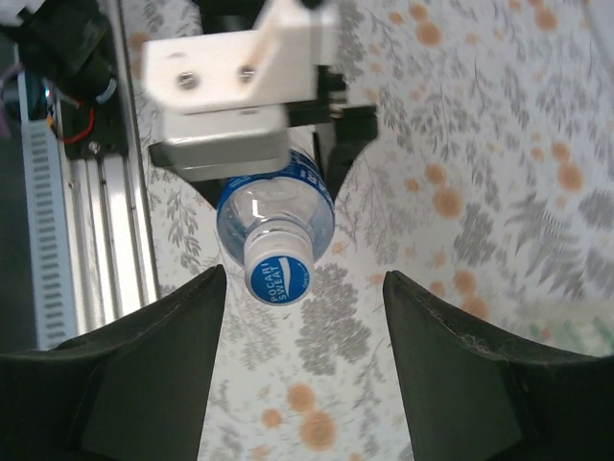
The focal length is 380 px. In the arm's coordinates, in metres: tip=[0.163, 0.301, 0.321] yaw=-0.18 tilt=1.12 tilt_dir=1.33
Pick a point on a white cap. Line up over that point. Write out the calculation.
White cap: at (278, 247)
Where the gripper would land: (302, 279)
Error right in the picture ~ -0.009 m
Error up in the picture ~ 0.013 m
Picture right, in the arm's axes = (cos(yaw), sin(yaw)) = (cos(-0.18), sin(-0.18)) = (0.984, -0.179)
Picture up, in the arm's axes = (-sin(yaw), cos(yaw)) = (0.179, 0.984)
Move = error right * picture right + error up * picture up = -0.009 * (0.984, -0.179) + 0.013 * (0.179, 0.984) = (-0.007, 0.014) m
New position = tip + move = (0.163, 0.301) + (-0.007, 0.014) = (0.156, 0.315) m
Distance to move = sqrt((-0.007)**2 + 0.014**2) = 0.016 m
Lined up before moving (within 0.02 m)? 0.016 < 0.02, so yes
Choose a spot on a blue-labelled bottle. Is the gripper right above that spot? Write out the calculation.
Blue-labelled bottle: at (275, 216)
Where the gripper would land: (302, 279)
Error right in the picture ~ -0.011 m
Error up in the picture ~ 0.031 m
Picture right, in the arm's axes = (cos(yaw), sin(yaw)) = (cos(-0.18), sin(-0.18)) = (0.984, -0.179)
Picture up, in the arm's axes = (-sin(yaw), cos(yaw)) = (0.179, 0.984)
Move = error right * picture right + error up * picture up = -0.011 * (0.984, -0.179) + 0.031 * (0.179, 0.984) = (-0.005, 0.032) m
New position = tip + move = (0.163, 0.301) + (-0.005, 0.032) = (0.158, 0.333) m
Distance to move = sqrt((-0.005)**2 + 0.032**2) = 0.032 m
Lined up (within 0.02 m)? 0.032 >= 0.02, so no
